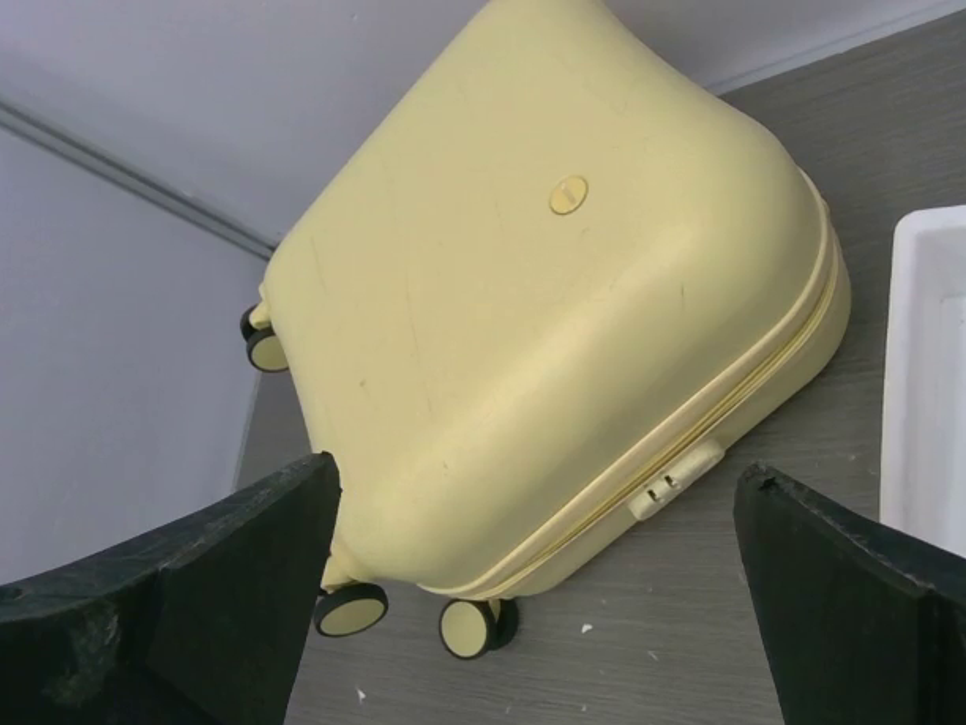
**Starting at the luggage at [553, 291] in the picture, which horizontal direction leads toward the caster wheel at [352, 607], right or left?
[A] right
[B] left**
[B] left

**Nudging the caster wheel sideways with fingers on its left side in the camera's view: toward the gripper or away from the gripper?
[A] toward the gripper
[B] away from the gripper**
[A] toward the gripper

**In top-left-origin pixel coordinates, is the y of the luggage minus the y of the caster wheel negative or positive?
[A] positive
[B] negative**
[B] negative

